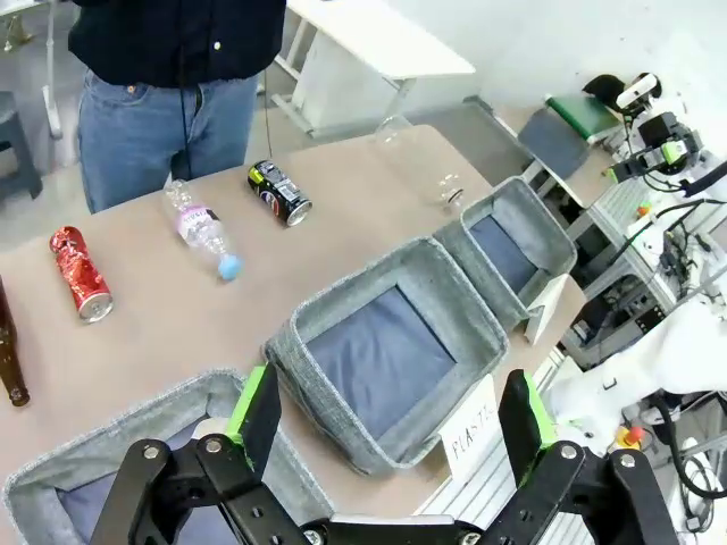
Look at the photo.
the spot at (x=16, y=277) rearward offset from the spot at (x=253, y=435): 285 mm
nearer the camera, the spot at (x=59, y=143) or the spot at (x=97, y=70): the spot at (x=97, y=70)
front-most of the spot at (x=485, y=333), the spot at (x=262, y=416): the spot at (x=262, y=416)
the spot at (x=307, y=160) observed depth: 709 mm
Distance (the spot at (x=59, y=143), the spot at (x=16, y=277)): 1244 mm
